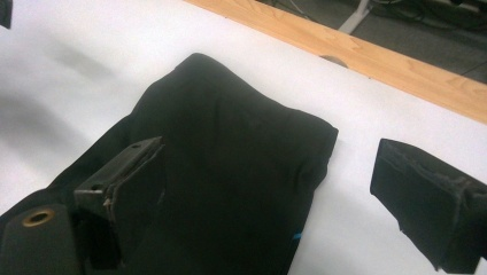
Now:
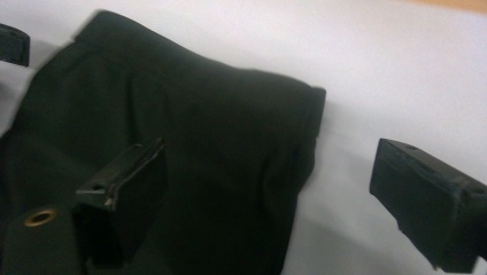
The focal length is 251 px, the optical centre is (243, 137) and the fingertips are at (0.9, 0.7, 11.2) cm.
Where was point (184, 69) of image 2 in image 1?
[253, 101]
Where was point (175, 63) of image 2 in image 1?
[248, 97]
